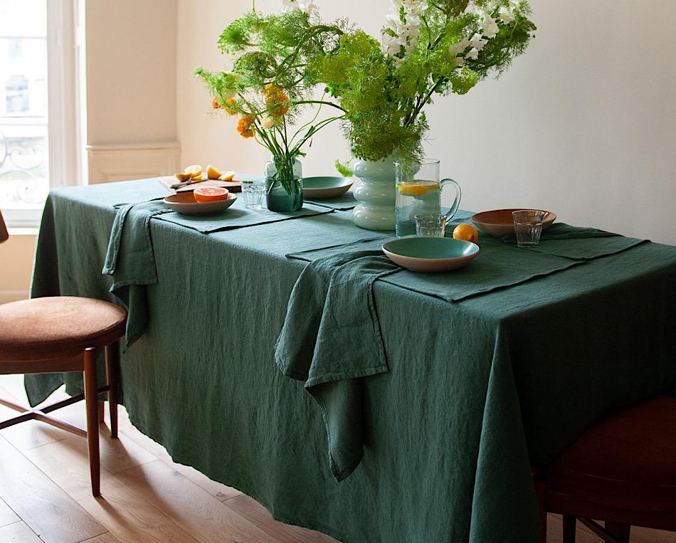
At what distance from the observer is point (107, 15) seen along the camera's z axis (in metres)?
4.32

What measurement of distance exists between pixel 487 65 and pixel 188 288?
1.00 m

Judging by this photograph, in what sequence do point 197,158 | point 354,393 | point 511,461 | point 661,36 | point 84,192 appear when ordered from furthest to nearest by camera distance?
point 197,158 > point 84,192 > point 661,36 > point 354,393 > point 511,461

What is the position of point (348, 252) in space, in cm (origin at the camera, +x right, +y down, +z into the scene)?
(2, -5, 204)

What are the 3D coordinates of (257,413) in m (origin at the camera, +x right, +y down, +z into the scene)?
(-0.21, 0.37, 2.24)

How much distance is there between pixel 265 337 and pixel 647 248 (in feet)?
3.12

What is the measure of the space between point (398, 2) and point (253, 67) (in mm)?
412

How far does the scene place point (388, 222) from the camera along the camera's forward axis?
231cm

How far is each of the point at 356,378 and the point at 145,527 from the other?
97 centimetres

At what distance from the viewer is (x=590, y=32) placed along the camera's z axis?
2538 millimetres

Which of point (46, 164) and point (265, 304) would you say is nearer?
point (265, 304)

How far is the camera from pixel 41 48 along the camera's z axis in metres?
4.46

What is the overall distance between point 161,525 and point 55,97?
2753mm

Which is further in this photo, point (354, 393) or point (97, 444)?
point (97, 444)

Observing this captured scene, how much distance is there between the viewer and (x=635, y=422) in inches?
70.2

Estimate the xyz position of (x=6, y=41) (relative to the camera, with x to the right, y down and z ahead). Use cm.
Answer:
(-166, -116, 441)

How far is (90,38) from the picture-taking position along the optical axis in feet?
14.1

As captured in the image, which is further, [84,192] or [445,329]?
[84,192]

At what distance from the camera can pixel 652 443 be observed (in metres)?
1.71

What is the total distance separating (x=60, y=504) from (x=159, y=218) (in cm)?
90

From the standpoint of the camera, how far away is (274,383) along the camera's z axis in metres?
2.16

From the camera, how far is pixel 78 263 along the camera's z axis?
2.84 m

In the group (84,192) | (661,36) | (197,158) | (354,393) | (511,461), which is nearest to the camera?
(511,461)
